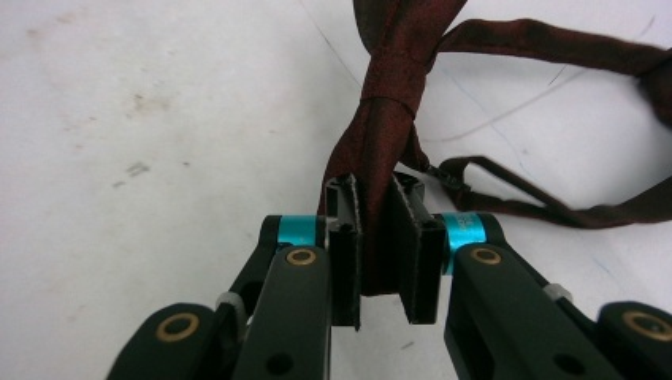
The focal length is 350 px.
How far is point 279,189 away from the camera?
0.464 ft

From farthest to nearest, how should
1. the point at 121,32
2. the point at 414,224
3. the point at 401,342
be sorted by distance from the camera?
the point at 121,32 → the point at 401,342 → the point at 414,224

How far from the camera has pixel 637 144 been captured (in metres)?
0.14

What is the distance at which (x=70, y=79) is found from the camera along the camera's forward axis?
16.4 centimetres

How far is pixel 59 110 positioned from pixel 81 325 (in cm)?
9.9

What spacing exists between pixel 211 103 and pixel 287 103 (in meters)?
0.04

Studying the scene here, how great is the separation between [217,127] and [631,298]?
17.4 cm

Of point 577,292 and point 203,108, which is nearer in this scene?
point 577,292

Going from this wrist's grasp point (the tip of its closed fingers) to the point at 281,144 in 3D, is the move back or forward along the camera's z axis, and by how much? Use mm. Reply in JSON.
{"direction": "forward", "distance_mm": 35}

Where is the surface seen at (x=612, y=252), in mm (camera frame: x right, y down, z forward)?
(104, 24, 128)

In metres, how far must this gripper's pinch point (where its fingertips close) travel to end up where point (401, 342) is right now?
0.05

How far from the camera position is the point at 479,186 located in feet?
0.44

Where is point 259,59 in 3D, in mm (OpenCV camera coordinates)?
(-36, -61, 162)

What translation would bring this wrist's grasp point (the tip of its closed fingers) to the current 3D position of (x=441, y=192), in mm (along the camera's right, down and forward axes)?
(31, -5, 16)

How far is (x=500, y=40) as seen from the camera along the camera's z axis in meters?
0.14

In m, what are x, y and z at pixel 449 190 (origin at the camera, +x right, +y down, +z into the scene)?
(0.042, 0.000, 0.127)

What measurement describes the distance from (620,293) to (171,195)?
0.17 metres

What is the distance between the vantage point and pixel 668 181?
0.14 meters

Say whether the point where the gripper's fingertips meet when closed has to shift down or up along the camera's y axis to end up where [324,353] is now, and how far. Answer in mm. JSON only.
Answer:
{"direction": "down", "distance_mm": 16}

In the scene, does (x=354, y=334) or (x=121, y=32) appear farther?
(x=121, y=32)

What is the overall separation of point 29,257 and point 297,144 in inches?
4.59

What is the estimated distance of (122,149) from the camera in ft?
0.49

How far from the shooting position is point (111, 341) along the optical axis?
12.6 cm

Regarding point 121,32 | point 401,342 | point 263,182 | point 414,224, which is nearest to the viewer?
point 414,224

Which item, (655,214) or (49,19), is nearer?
(655,214)

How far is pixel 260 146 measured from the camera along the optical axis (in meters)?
0.15

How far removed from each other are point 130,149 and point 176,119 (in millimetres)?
24
